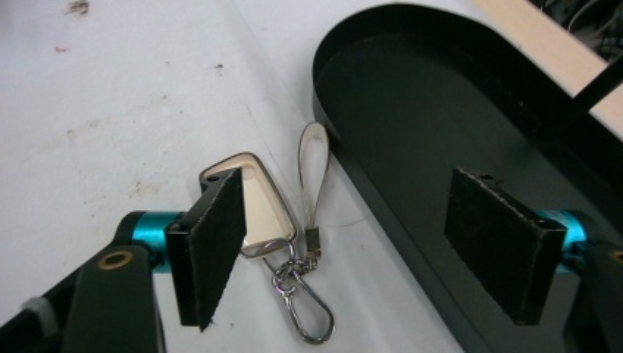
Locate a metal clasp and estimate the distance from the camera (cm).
(306, 293), 18cm

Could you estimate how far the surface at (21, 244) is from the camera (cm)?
19cm

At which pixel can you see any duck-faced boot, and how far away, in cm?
This photo doesn't show any duck-faced boot.

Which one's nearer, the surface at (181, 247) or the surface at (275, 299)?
the surface at (181, 247)

